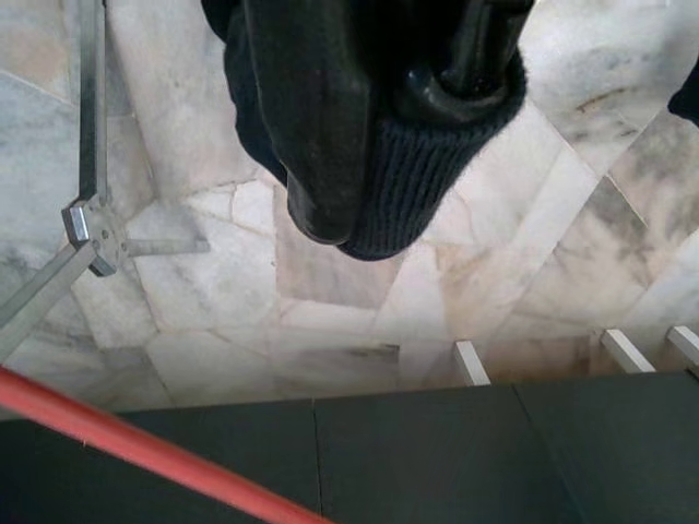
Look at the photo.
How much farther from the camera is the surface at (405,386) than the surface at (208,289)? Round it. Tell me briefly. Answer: by 23 cm
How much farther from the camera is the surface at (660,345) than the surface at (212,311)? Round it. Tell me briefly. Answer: by 23 cm
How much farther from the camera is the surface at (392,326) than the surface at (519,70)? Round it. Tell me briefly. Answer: by 92 cm
